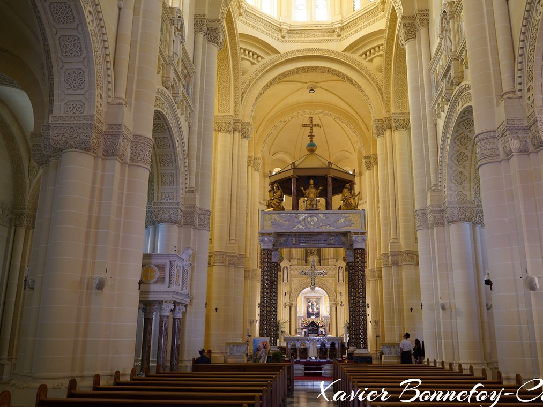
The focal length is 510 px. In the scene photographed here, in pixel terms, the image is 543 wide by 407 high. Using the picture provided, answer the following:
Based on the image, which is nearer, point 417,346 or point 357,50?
point 417,346

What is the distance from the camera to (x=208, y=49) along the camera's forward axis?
1827cm

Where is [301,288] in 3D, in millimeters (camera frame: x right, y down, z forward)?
(2490, 7066, 41934)

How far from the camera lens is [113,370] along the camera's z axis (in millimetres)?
9405

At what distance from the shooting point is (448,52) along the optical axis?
1370 cm

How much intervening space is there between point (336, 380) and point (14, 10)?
37.3ft

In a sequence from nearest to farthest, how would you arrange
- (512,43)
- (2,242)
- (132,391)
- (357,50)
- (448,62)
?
1. (132,391)
2. (512,43)
3. (448,62)
4. (2,242)
5. (357,50)

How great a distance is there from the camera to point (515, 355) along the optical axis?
8843 millimetres

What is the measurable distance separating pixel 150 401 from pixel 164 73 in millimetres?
9712

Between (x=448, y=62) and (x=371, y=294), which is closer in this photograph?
(x=448, y=62)

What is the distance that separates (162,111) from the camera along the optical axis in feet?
43.8

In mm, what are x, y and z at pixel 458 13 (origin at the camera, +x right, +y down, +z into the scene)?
(5014, -5094, 13404)

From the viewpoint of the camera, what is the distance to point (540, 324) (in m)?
8.47

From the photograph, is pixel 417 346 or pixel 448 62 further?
pixel 417 346

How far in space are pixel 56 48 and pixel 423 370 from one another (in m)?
9.66

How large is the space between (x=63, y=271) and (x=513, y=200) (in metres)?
8.24

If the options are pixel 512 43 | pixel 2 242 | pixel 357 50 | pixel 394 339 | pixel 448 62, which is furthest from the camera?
pixel 357 50

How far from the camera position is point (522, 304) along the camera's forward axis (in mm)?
8888

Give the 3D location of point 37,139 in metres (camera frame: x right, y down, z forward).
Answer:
(-4.59, -1.26, 10.16)

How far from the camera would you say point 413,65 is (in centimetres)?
1741

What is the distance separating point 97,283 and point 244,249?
55.2 ft

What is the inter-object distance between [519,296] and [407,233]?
1296cm

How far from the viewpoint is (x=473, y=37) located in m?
10.7
